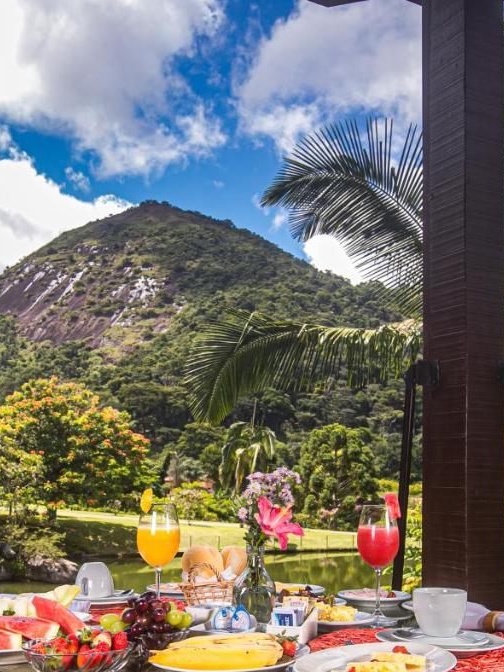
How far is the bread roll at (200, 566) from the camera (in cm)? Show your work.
Endpoints: (181, 564), (223, 564)
Actual size ≈ 7.8 cm
Size in the image = 223 − 181 = 42 px
Focal length ≈ 750 px
Distance from the camera = focal length × actual size / size in the image = 750 × 7.8 / 42 = 139.3 cm
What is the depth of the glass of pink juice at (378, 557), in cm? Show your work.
Endpoints: (377, 504), (377, 623)
Actual size ≈ 20.6 cm
Size in the image = 623 − 504 = 119 px
Distance from the camera = focal length × actual size / size in the image = 750 × 20.6 / 119 = 129.8 cm
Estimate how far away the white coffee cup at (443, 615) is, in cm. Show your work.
Endpoints: (411, 604), (467, 604)
Actual size ≈ 7.8 cm
Size in the image = 467 − 411 = 56 px
Distance from the camera = focal length × actual size / size in the image = 750 × 7.8 / 56 = 104.5 cm
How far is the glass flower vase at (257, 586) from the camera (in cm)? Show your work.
Endpoints: (262, 547), (254, 620)
Actual size ≈ 12.1 cm
Size in the image = √((262 − 254)² + (620 − 547)²) = 73 px
Distance from the camera = focal length × actual size / size in the image = 750 × 12.1 / 73 = 124.3 cm
